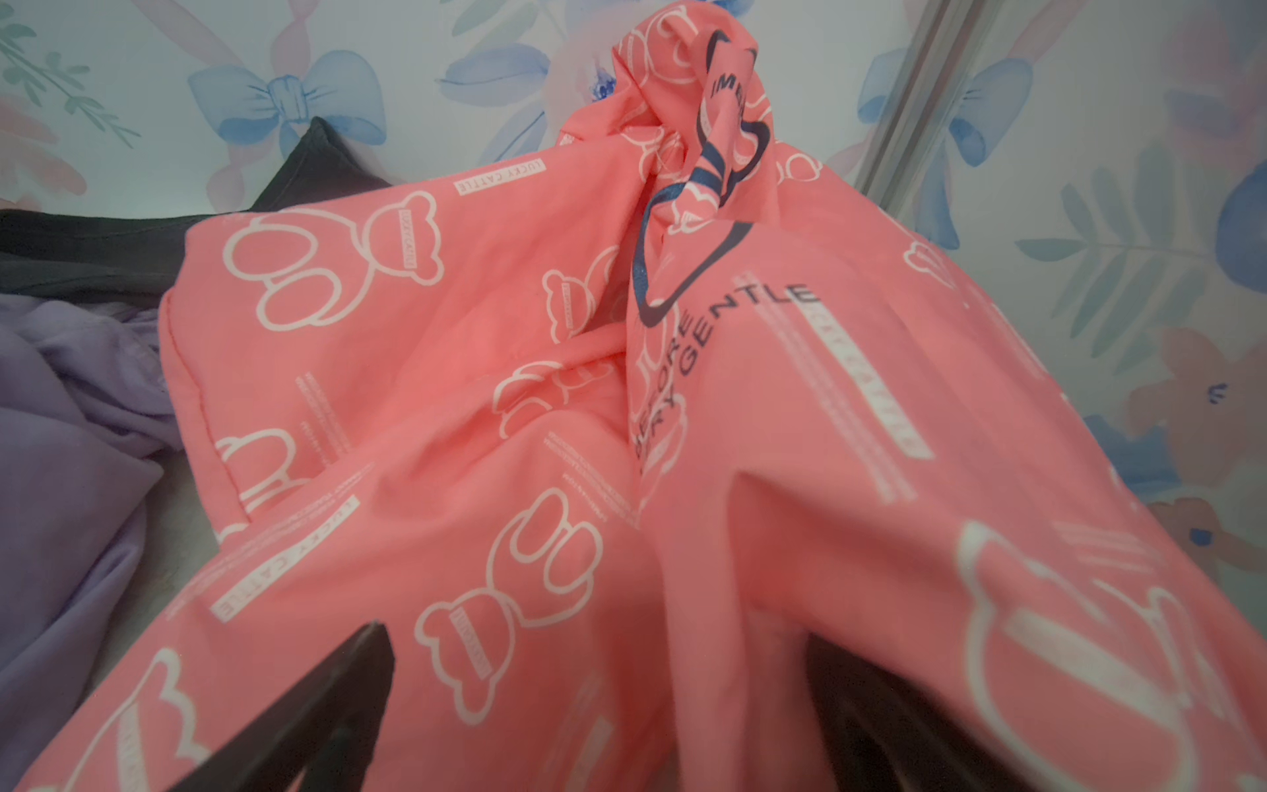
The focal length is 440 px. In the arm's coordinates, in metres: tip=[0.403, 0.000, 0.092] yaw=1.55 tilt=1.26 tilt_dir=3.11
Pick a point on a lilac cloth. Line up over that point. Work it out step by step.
Lilac cloth: pixel (86, 405)
Spot straight below the gripper: (591, 718)
Error right in the picture ≈ -0.211 m
Error up in the picture ≈ 0.099 m
Picture right, in the arm's axes = (cos(yaw), sin(yaw)) = (cos(1.55), sin(1.55)) = (0.021, 1.000)
Picture up, in the arm's axes = (-sin(yaw), cos(yaw)) = (-1.000, 0.021)
Move = error right * picture right + error up * picture up = -0.211 * (0.021, 1.000) + 0.099 * (-1.000, 0.021) = (-0.103, -0.209) m
New position = tip + move = (0.403, 0.000) + (-0.103, -0.209) = (0.300, -0.209) m
Distance to move = sqrt((-0.103)^2 + (-0.209)^2) = 0.233 m
Already lined up (within 0.02 m)? 0.233 >= 0.02, so no
